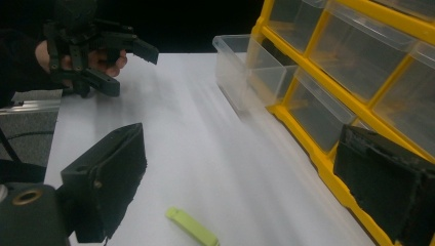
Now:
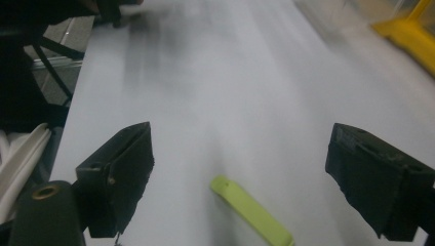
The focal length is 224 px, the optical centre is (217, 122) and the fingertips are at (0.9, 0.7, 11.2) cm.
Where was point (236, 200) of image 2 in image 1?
[183, 220]
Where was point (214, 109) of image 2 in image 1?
[167, 161]
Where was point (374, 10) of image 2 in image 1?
[266, 96]
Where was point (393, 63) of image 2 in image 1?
[276, 130]
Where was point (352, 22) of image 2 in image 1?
[255, 103]
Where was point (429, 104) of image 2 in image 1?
[294, 156]
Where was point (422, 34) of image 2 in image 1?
[288, 114]
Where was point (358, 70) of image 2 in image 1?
[258, 135]
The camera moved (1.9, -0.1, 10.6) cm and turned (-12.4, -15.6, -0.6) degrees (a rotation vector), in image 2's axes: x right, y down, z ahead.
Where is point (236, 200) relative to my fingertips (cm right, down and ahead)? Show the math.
In image 1: (183, 220)
Lens distortion: small
Without the rotation = (183, 220) rotated by (12.4, 15.6, 0.6) degrees = (244, 166)
Parallax in y = 166 − 200 = -34 px
Pixels from centre = 166 − 122 = 44 px
Depth = (focal length × move down − pixels from centre × move ahead) ÷ parallax = (224 × (-0.1) − 44 × 10.6) ÷ (-34) = (-22.4 − 466.4) ÷ (-34) = -488.8 ÷ (-34) = 14.4 cm
Right of the camera = (x − centre x) × depth ÷ focal length = (236 − 217) × 14.4 ÷ 224 = 1.2 cm
Down from the camera = (y − centre y) × depth ÷ focal length = (200 − 122) × 14.4 ÷ 224 = 5.0 cm
Offset = (right, down, depth) − fingertips = (1.2, 5.0, 14.4) − (0.9, 0.7, 11.2) = (0.3, 4.3, 3.2) cm
Between the fingers? no
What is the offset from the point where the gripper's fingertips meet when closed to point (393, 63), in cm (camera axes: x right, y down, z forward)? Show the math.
In image 1: (276, 130)
Lens distortion: small
Without the rotation = (276, 130) rotated by (12.4, 15.6, 0.6) degrees = (350, 80)
Parallax in x = 350 − 393 = -43 px
Pixels from centre = 350 − 217 = 133 px
Depth = (focal length × move right − pixels from centre × move ahead) ÷ parallax = (224 × 1.9 − 133 × 10.6) ÷ (-43) = (425.6 − 1409.8) ÷ (-43) = -984.2 ÷ (-43) = 22.9 cm
Right of the camera ≈ 18.3 cm
Down from the camera ≈ -6.2 cm
Offset = (right, down, depth) − fingertips = (18.3, -6.2, 22.9) − (0.9, 0.7, 11.2) = (17.4, -6.9, 11.7) cm
Between the fingers? no
